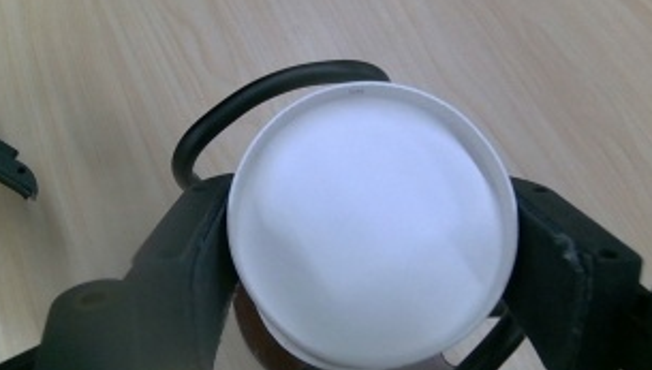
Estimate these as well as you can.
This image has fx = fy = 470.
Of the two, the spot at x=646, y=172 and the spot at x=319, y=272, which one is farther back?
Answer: The spot at x=646, y=172
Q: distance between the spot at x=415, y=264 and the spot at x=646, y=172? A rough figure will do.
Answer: Approx. 9 inches
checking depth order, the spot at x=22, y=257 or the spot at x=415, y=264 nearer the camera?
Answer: The spot at x=415, y=264
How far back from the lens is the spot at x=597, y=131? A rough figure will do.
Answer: Approx. 10 inches
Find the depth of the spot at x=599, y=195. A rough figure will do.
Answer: Approx. 10 inches
